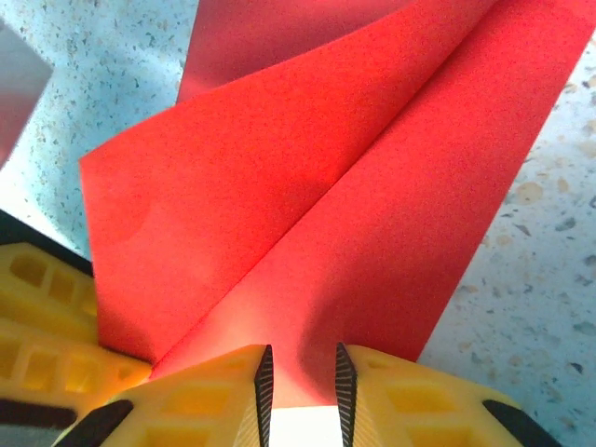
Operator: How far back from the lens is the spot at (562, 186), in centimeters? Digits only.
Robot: 7.1
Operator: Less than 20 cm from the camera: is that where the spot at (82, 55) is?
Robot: Yep.
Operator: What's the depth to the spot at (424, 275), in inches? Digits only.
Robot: 3.3
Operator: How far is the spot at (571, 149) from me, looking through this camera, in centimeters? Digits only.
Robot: 7.0
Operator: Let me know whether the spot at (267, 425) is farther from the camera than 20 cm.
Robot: Nope.
